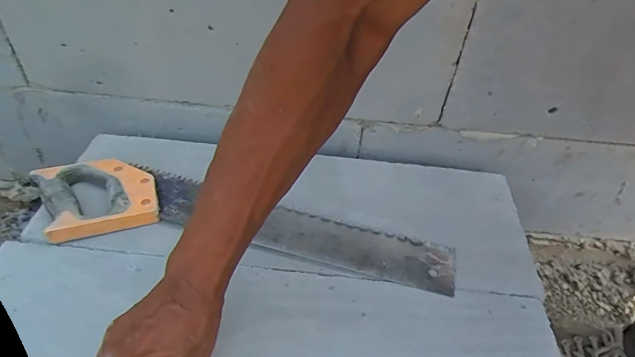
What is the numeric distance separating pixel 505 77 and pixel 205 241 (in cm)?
43.3

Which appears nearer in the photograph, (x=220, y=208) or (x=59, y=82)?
(x=220, y=208)

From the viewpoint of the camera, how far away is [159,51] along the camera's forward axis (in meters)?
0.535

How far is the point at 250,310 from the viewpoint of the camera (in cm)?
39.8

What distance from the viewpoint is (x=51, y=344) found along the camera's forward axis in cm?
37.3

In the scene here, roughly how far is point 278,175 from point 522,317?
31.2 centimetres

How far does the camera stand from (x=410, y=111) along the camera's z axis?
562 mm

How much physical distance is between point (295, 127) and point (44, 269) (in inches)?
13.52

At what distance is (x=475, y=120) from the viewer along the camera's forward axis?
0.567 metres

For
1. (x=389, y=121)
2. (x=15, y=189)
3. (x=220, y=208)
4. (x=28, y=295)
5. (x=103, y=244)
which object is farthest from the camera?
(x=15, y=189)

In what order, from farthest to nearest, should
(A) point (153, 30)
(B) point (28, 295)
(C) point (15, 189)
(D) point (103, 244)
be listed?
(C) point (15, 189)
(A) point (153, 30)
(D) point (103, 244)
(B) point (28, 295)

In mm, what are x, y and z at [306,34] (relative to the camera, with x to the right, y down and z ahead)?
(-7, -91, 252)

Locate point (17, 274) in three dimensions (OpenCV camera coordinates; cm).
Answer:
(-31.7, 10.2, 42.1)

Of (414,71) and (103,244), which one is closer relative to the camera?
(103,244)

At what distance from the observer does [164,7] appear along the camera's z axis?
49.4 cm

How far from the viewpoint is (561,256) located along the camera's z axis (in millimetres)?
724

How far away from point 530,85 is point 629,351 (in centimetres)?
38.0

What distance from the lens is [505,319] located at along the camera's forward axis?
0.416 m

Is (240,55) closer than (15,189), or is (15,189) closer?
(240,55)

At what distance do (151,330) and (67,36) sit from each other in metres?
0.449

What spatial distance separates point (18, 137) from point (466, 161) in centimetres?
73.4

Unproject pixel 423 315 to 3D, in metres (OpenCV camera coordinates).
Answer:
(0.111, 0.142, 0.413)

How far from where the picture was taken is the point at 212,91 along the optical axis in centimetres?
57.4
